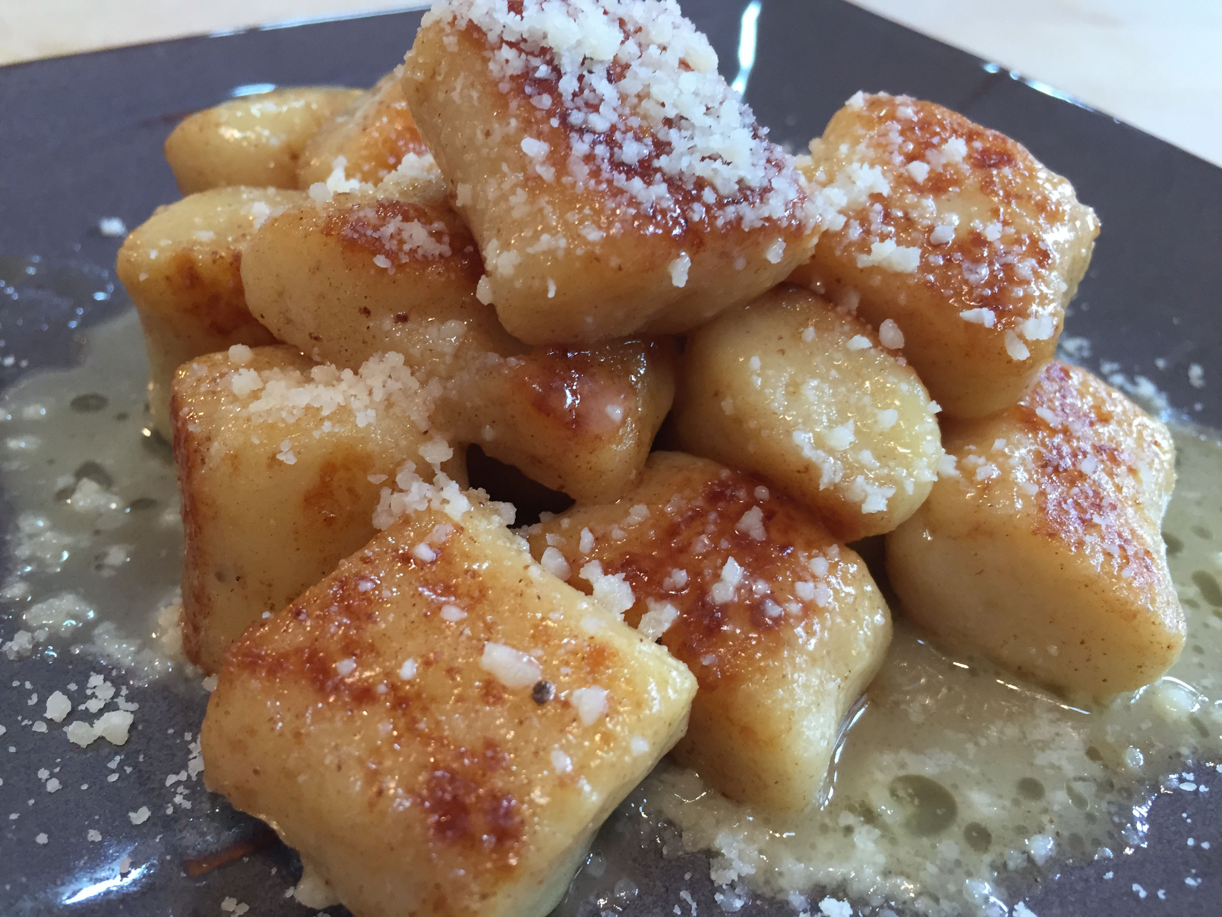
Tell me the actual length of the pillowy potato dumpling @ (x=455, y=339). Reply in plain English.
The length of the pillowy potato dumpling @ (x=455, y=339) is about 0.030 m.

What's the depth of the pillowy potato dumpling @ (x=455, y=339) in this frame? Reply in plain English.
From where the picture was taken, the pillowy potato dumpling @ (x=455, y=339) is about 0.097 m away.

